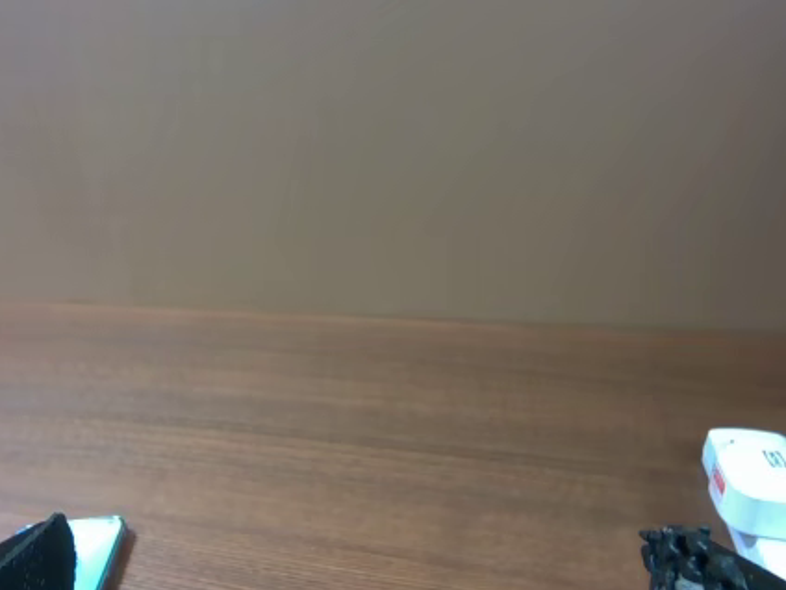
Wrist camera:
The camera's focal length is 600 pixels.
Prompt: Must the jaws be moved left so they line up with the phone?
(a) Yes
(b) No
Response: a

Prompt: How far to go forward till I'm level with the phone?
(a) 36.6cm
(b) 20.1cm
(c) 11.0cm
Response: b

